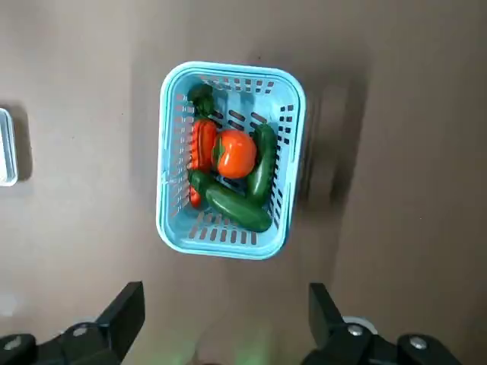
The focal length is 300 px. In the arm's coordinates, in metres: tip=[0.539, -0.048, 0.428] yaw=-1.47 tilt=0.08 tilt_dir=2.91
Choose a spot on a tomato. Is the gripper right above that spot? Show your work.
Tomato: pixel (234, 153)
Where the gripper would land: (245, 176)
Offset right in the picture ≈ -0.017 m
Offset up in the picture ≈ 0.041 m
Picture right, in the arm's axes = (cos(yaw), sin(yaw)) = (cos(-1.47), sin(-1.47)) = (0.101, -0.995)
Picture up, in the arm's axes = (-sin(yaw), cos(yaw)) = (0.995, 0.101)
Move = offset right * picture right + offset up * picture up = -0.017 * (0.101, -0.995) + 0.041 * (0.995, 0.101) = (0.039, 0.021) m
Goal = tip + move = (0.539, -0.048) + (0.039, 0.021) = (0.578, -0.027) m
Distance to move = sqrt(0.039^2 + 0.021^2) = 0.044 m
Lined up (within 0.02 m)? 0.044 >= 0.02, so no
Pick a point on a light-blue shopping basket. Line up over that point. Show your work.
Light-blue shopping basket: pixel (171, 182)
Where the gripper would land: (245, 176)
Offset right in the picture ≈ -0.112 m
Offset up in the picture ≈ 0.000 m
Picture right, in the arm's axes = (cos(yaw), sin(yaw)) = (cos(-1.47), sin(-1.47)) = (0.101, -0.995)
Picture up, in the arm's axes = (-sin(yaw), cos(yaw)) = (0.995, 0.101)
Move = offset right * picture right + offset up * picture up = -0.112 * (0.101, -0.995) + 0.000 * (0.995, 0.101) = (-0.011, 0.111) m
Goal = tip + move = (0.539, -0.048) + (-0.011, 0.111) = (0.528, 0.063) m
Distance to move = sqrt((-0.011)^2 + 0.111^2) = 0.112 m
Lined up to begin with (within 0.02 m)? 0.112 >= 0.02, so no
